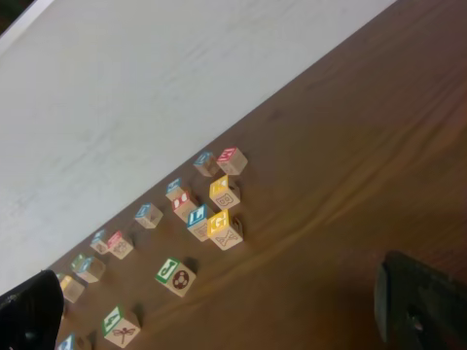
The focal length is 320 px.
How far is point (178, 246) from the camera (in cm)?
44.0
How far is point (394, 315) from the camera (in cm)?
8.4
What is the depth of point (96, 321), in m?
0.436
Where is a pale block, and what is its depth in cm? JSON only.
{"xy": [225, 193], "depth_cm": 41.5}
